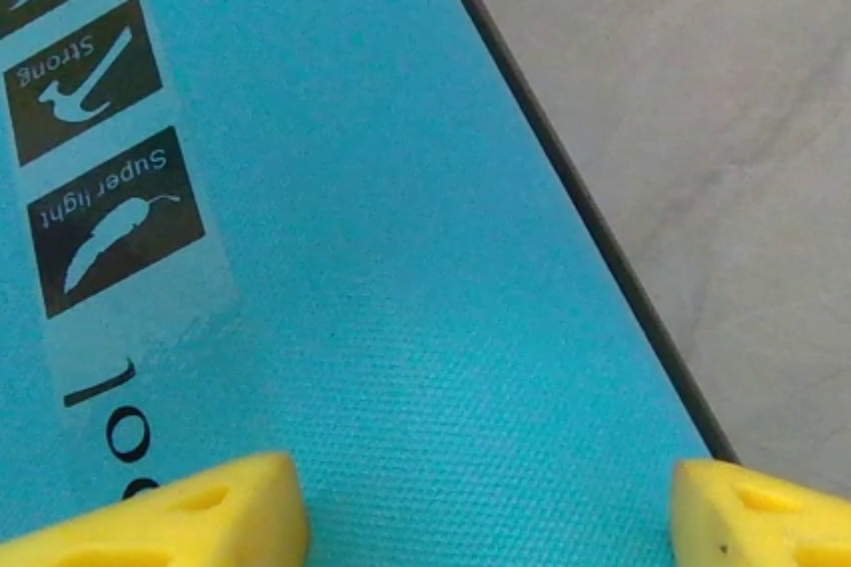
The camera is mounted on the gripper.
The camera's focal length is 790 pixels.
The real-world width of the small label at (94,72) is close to 1.2 inches.
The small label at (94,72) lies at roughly 5.7 inches from the camera.
